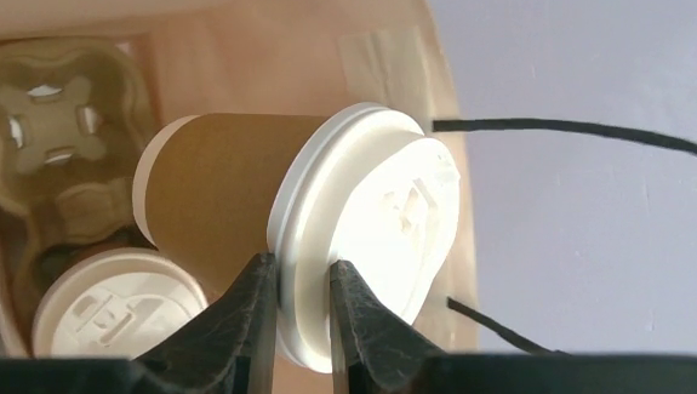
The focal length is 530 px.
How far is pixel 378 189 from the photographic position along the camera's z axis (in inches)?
5.92

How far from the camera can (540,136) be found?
63.4 centimetres

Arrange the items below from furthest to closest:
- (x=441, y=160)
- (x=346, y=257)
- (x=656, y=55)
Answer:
(x=656, y=55), (x=441, y=160), (x=346, y=257)

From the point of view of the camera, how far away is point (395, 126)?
16.3 centimetres

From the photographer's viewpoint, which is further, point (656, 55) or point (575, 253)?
point (575, 253)

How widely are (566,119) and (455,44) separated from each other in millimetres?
156

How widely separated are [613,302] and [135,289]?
0.609m

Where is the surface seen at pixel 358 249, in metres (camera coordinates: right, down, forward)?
(0.002, 0.015, 0.150)

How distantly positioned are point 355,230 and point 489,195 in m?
0.572

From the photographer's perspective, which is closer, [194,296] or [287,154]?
[287,154]

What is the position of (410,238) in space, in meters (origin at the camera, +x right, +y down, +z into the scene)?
(0.019, 0.013, 0.170)

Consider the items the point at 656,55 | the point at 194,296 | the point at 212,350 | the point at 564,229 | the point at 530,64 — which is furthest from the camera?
the point at 564,229

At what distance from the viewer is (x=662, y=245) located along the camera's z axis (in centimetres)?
61.4

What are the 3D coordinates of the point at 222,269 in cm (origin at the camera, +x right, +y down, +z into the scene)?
(-4.1, 2.3, 16.6)

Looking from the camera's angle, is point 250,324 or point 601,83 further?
point 601,83

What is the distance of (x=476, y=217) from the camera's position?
2.322 ft

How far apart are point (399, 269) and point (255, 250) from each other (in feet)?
0.153

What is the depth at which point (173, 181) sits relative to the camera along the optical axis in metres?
0.185

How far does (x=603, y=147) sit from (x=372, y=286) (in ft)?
1.752

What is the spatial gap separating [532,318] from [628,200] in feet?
0.673

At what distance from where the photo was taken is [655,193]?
599 millimetres

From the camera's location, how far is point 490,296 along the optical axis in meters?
0.741

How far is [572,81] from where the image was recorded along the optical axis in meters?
0.596
